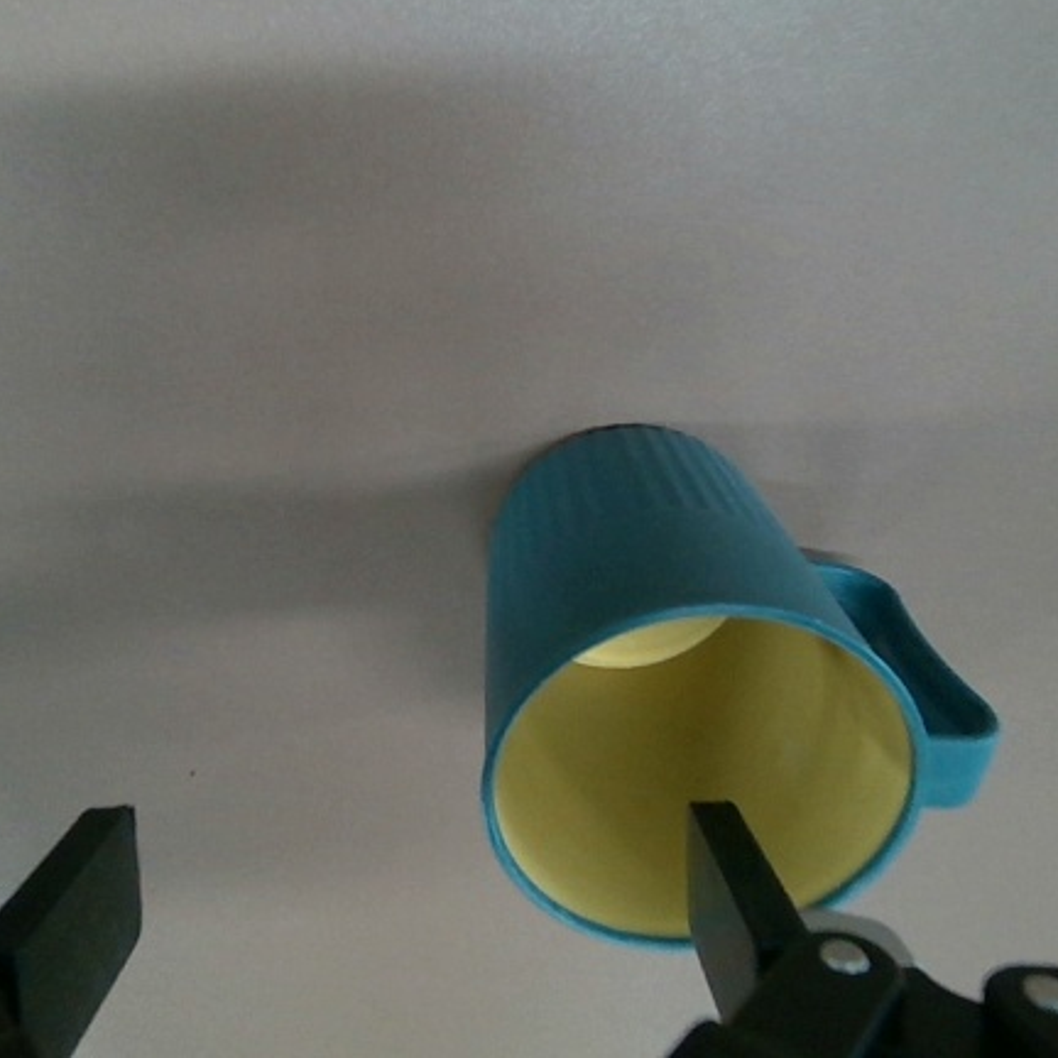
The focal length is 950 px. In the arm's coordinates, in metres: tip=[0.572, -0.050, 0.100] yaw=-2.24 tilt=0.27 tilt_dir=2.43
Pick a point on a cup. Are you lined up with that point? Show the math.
Cup: at (679, 679)
Spot straight below the gripper: (435, 556)
Error right in the image ≈ 0.066 m
Error up in the image ≈ -0.032 m
Image right, in the arm's axes = (cos(yaw), sin(yaw)) = (cos(-2.24), sin(-2.24)) = (-0.620, -0.784)
Image up, in the arm's axes = (-sin(yaw), cos(yaw)) = (0.784, -0.620)
Move = error right * image right + error up * image up = 0.066 * (-0.620, -0.784) + (-0.032) * (0.784, -0.620) = (-0.066, -0.032) m
Target = tip + move = (0.572, -0.050) + (-0.066, -0.032) = (0.506, -0.082) m
Distance to move = sqrt((-0.066)^2 + (-0.032)^2) = 0.073 m
Lined up (within 0.02 m)? 0.073 >= 0.02, so no
